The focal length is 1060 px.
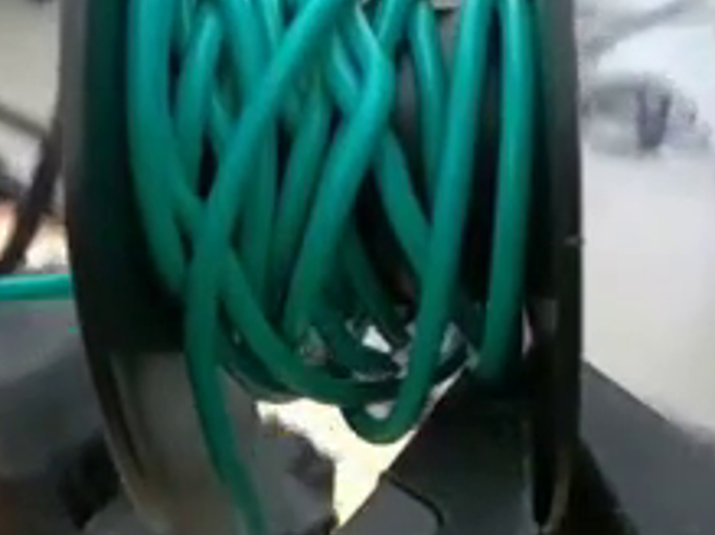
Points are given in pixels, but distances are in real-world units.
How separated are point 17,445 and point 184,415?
166mm

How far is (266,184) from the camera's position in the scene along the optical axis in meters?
0.106

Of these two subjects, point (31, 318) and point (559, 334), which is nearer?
point (559, 334)

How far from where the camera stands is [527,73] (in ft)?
0.314

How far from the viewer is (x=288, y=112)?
10.6cm

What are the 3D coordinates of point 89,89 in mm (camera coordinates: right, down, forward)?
(-24, -16, 99)

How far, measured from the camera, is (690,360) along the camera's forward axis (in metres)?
1.863

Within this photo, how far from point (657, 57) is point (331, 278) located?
3166 millimetres

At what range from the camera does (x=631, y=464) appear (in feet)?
0.255

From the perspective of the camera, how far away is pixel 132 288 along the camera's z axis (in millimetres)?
105

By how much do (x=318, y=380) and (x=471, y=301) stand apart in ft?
0.061

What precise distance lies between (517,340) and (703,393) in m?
1.794

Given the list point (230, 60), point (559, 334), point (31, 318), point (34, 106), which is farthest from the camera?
point (34, 106)

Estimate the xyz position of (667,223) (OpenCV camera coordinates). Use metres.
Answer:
(0.679, -0.097, 2.264)

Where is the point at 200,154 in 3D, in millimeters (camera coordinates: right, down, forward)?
(-15, -11, 106)

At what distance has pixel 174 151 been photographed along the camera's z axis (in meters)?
0.104

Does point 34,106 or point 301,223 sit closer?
point 301,223

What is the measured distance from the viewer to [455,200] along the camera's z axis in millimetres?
100

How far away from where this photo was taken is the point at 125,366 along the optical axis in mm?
104

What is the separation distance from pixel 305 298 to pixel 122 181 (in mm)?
21

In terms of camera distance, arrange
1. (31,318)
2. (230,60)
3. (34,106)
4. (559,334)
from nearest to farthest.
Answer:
1. (559,334)
2. (230,60)
3. (31,318)
4. (34,106)
